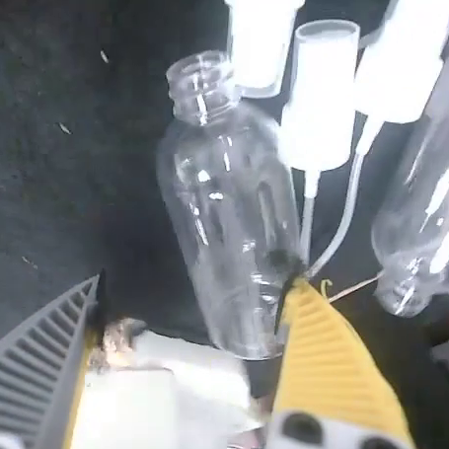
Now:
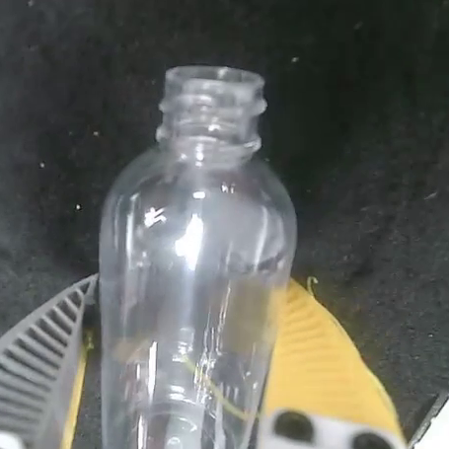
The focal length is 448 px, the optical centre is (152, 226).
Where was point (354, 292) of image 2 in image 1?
out of view
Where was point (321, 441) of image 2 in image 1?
on the gripper
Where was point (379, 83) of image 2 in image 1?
out of view
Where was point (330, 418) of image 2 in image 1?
on the gripper
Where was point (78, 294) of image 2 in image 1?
on the gripper
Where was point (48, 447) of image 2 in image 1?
on the gripper
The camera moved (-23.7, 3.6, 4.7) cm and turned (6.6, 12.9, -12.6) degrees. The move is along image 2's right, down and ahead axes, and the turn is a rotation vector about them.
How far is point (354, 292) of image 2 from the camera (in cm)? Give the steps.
Match in image 1: out of view, so can't triangulate
Depth ≈ 13.9 cm
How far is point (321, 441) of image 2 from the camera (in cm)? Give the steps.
Match in image 1: it moves with the camera, so can't triangulate
Depth ≈ 7.4 cm
